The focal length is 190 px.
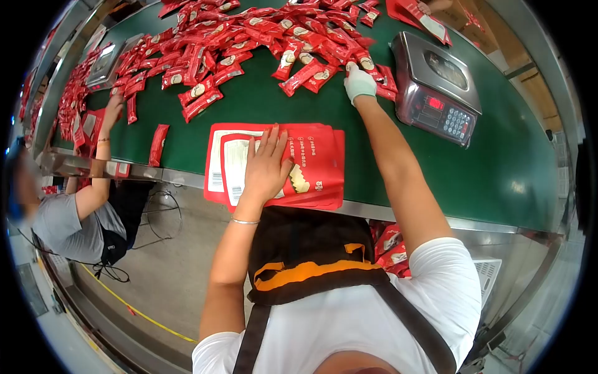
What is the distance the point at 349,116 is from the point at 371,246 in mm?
391

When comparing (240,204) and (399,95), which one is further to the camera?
(399,95)

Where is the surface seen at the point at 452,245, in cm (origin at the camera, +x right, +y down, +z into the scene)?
(19.6, 7.4, 17.5)

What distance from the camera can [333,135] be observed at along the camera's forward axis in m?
0.46

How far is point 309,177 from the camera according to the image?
414mm

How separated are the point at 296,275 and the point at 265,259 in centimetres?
25.6

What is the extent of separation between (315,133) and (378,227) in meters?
0.43

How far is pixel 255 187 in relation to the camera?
0.39 metres

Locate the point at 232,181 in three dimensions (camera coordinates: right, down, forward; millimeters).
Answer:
(-160, -12, 448)

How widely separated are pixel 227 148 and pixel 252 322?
384 mm

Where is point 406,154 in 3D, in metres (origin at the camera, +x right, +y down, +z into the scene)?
(0.199, -0.060, 0.309)

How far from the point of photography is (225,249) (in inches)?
14.03

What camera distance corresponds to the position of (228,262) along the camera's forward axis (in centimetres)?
34.5

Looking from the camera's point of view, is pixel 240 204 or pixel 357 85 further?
pixel 357 85

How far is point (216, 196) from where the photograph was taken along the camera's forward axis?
1.530 ft

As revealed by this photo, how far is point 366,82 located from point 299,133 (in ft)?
0.74

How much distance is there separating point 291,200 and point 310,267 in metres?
0.20

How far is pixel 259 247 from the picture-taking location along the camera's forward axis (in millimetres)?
544

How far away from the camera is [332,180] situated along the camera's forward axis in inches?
16.09

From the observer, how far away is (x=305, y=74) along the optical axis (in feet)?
1.51
